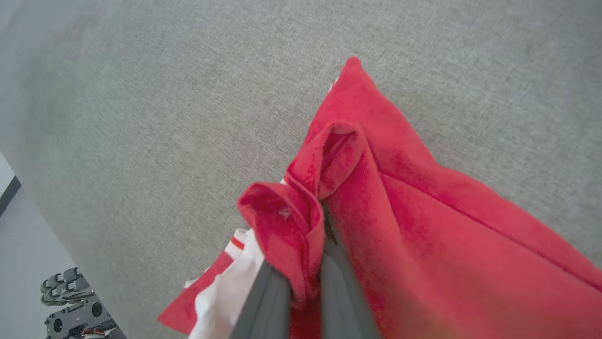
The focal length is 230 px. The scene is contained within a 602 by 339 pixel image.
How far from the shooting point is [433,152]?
119 millimetres

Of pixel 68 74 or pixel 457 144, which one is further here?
pixel 68 74

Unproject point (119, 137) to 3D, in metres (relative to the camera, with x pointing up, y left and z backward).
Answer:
(0.024, 0.141, -0.178)

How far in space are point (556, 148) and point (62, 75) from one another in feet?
1.25

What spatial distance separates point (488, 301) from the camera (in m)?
0.10

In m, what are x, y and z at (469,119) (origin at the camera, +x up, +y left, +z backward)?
(0.026, -0.090, -0.122)

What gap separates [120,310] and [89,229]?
0.07 m

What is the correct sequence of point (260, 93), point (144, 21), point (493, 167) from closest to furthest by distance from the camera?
point (493, 167), point (260, 93), point (144, 21)

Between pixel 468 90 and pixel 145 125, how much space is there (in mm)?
213

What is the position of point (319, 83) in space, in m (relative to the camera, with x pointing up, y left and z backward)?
(0.053, -0.012, -0.143)

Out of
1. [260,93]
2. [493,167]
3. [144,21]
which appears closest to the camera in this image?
[493,167]

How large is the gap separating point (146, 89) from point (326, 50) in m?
0.14

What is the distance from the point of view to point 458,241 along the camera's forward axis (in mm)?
109

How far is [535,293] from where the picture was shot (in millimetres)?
96

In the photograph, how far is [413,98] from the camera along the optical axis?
130 millimetres

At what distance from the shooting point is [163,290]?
15.0 centimetres

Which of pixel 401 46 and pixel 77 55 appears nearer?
pixel 401 46

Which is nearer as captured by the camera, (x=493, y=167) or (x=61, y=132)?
(x=493, y=167)

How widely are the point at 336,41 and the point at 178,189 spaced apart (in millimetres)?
143

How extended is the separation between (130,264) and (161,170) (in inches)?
2.80

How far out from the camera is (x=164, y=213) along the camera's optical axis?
15.6 centimetres

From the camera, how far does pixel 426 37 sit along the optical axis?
13.8cm

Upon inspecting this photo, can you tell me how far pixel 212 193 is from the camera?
0.15m
